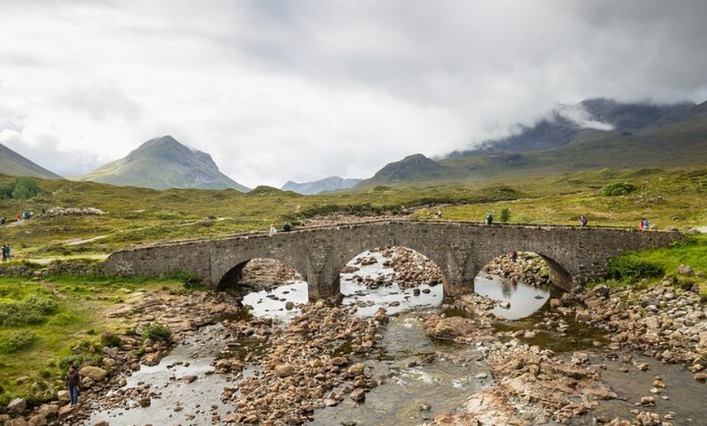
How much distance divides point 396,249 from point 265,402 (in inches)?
1849

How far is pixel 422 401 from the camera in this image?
22.3 metres

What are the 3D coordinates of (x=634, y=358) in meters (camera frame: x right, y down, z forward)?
(15.37, 7.94, 25.03)

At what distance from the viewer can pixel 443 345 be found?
29.5 m

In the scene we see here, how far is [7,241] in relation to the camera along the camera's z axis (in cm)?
6266

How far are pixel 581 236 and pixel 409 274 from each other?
17.3 m

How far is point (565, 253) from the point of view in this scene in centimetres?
3731

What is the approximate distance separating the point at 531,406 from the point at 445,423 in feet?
13.6

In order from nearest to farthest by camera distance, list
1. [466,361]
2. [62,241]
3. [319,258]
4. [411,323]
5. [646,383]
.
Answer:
[646,383], [466,361], [411,323], [319,258], [62,241]

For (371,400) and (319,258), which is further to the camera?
(319,258)

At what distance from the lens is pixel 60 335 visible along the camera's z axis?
29.0 meters

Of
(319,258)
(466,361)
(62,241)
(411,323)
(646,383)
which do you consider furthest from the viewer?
(62,241)

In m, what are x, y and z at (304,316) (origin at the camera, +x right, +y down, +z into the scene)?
(-3.81, 8.04, 35.47)

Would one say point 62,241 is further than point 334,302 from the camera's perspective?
Yes

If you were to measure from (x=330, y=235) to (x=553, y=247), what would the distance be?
61.3 feet

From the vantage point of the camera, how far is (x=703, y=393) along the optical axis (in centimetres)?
2088

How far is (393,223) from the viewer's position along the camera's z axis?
40500 mm

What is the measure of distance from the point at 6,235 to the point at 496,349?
69.6 m

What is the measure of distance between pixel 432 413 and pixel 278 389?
7.92 metres

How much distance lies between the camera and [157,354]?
2878cm

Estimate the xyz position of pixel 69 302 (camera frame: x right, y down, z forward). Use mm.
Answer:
(-21451, 6782, 34531)

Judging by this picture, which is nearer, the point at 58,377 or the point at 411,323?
the point at 58,377

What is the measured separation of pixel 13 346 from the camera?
2633cm
